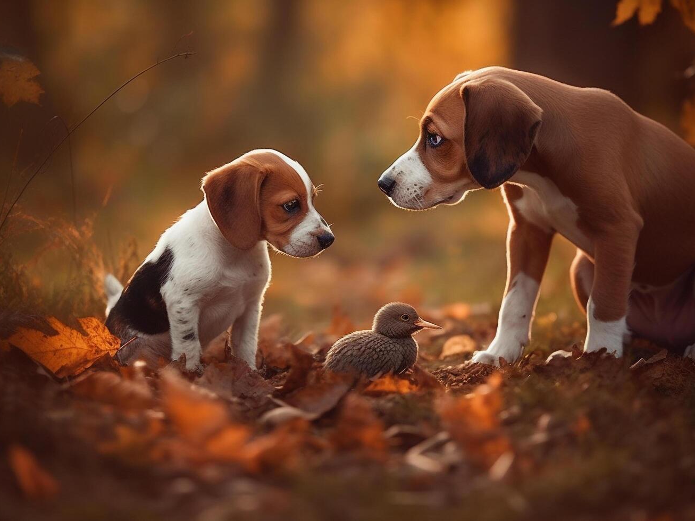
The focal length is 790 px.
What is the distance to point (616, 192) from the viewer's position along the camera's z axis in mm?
3824

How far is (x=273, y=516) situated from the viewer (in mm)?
2023

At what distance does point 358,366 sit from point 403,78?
32.7ft

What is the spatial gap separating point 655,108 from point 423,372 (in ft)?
21.2

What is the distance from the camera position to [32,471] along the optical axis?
207 centimetres

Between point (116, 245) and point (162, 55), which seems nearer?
point (116, 245)

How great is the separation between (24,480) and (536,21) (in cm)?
878

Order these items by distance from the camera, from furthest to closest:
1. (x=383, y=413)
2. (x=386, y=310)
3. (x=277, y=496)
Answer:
(x=386, y=310) > (x=383, y=413) > (x=277, y=496)

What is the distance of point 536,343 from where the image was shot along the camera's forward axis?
15.9 feet

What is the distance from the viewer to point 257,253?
4152 mm

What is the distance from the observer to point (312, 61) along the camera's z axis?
12492 mm

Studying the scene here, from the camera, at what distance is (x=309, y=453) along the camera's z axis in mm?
2566

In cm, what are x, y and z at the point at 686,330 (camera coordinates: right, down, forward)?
(195, 41, 458)

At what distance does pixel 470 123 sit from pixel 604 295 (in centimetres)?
108

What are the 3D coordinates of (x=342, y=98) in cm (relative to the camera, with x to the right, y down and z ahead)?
(-7, -253, 1240)

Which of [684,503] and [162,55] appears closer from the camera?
[684,503]

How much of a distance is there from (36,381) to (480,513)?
6.48 feet

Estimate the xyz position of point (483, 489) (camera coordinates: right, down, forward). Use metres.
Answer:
(0.38, 0.63, 2.20)

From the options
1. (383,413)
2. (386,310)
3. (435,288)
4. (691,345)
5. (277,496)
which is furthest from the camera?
(435,288)

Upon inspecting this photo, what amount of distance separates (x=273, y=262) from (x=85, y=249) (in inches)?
158

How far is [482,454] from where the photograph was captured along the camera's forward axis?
2463mm

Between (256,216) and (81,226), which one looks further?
(81,226)

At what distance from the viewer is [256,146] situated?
37.4ft
